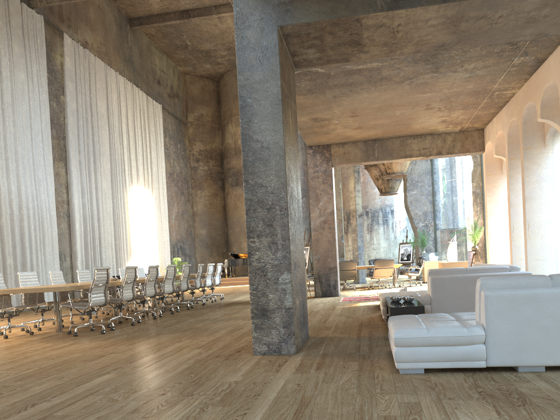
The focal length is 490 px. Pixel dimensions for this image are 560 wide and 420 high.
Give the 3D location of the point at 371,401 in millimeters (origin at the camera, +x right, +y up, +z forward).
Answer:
(585, -1222, 3040)

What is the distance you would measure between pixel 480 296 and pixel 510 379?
675 mm

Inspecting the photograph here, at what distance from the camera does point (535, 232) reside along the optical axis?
29.8 feet

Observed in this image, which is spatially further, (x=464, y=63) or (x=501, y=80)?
(x=501, y=80)

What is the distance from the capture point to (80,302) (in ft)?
25.4

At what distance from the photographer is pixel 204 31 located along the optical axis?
23638mm

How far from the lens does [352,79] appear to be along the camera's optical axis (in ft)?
27.7

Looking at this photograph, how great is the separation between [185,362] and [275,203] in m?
1.81

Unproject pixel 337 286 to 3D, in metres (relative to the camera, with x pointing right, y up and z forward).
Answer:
(1.47, -1.94, 12.40)

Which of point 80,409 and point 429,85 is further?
point 429,85

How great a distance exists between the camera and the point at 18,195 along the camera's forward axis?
13549 millimetres

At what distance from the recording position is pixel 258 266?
16.3 feet

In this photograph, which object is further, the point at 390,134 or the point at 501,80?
the point at 390,134

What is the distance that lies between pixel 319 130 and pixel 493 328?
8.24 m

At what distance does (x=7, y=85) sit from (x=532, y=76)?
41.4 ft

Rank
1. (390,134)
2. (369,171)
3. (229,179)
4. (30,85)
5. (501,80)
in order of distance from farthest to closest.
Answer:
(229,179) → (369,171) → (30,85) → (390,134) → (501,80)

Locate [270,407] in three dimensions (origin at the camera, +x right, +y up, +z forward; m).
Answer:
(-0.06, -1.26, 3.04)

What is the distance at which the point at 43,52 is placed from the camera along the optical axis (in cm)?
1554

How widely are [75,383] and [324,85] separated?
6288mm

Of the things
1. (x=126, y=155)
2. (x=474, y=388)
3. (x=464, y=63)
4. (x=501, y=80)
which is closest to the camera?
(x=474, y=388)

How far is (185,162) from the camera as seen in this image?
2715 cm

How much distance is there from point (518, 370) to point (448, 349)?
0.54m

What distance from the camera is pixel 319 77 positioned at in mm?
8273
